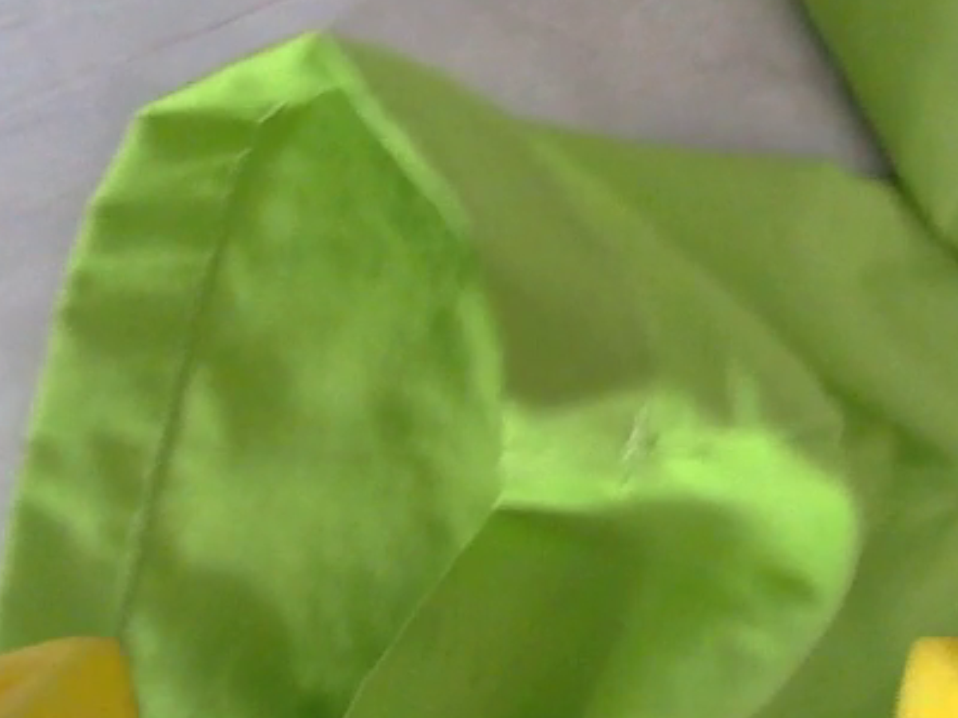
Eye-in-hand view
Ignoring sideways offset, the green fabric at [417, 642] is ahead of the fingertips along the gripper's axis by 0.035 meters.
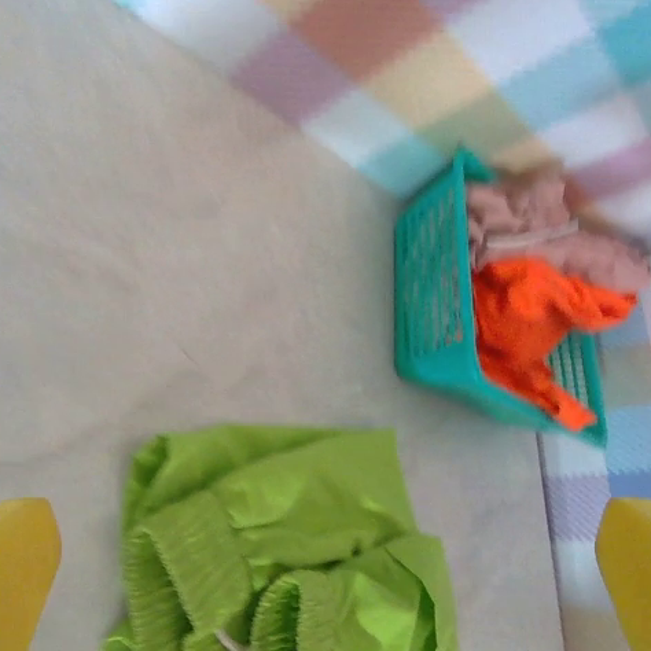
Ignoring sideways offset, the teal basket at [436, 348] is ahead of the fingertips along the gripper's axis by 0.375 meters.
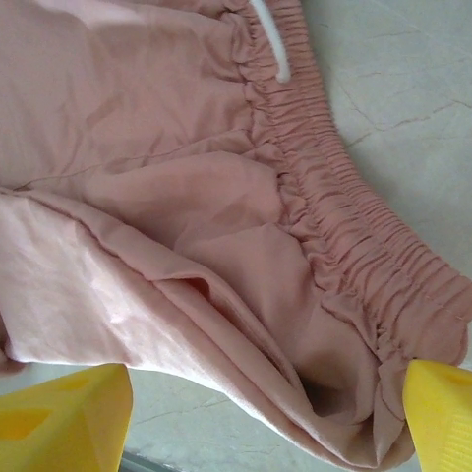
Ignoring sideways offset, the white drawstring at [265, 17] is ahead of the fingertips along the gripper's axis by 0.141 meters.
